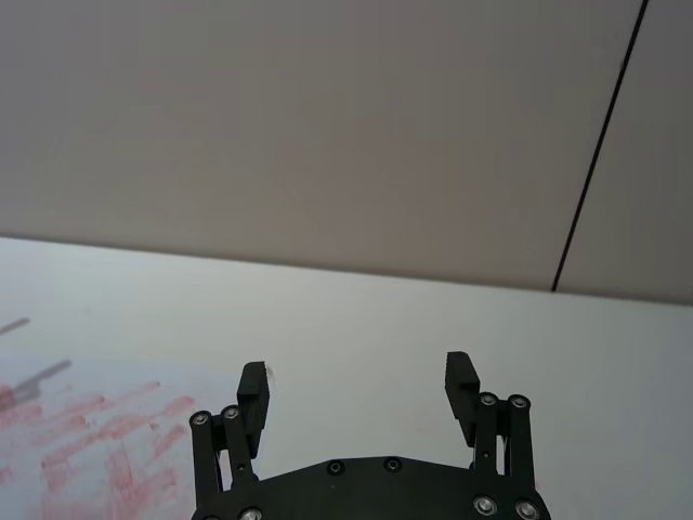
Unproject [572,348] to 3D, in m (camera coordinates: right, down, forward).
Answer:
(0.205, 0.081, 0.388)

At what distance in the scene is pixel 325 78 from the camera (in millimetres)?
401

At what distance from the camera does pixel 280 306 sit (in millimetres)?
421

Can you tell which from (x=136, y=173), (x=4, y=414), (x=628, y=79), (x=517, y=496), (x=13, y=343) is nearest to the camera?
(x=517, y=496)

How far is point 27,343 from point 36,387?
57 mm

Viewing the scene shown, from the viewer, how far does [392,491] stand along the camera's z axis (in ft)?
0.339

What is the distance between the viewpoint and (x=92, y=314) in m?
0.393

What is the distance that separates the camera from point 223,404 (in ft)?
1.041

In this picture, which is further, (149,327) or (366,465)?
(149,327)

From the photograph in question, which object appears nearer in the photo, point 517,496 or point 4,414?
point 517,496

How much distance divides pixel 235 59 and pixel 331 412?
1.073 ft

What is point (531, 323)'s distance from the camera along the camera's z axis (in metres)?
0.418

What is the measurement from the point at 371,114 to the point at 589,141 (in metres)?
0.214

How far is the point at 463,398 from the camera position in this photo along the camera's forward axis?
0.514 ft

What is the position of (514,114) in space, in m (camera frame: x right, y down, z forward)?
(0.159, -0.140, 0.405)

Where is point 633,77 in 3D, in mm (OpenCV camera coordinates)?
(257, -165, 380)

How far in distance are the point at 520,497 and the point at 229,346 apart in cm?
30.5

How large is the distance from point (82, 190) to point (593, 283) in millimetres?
592

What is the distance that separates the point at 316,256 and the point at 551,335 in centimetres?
26.0

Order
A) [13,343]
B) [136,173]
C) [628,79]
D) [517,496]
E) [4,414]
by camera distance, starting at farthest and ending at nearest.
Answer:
[136,173] → [628,79] → [13,343] → [4,414] → [517,496]

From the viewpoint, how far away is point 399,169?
44.0 cm

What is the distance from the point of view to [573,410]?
328mm

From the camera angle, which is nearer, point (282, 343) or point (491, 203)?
point (282, 343)
